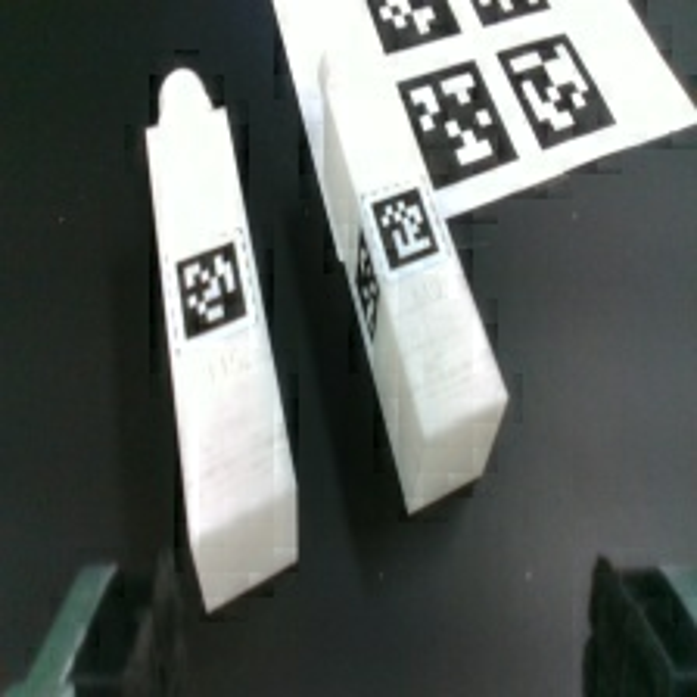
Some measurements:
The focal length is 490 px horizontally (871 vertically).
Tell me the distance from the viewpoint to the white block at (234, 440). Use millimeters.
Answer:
146 millimeters.
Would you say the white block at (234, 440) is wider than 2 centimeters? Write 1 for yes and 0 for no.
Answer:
1
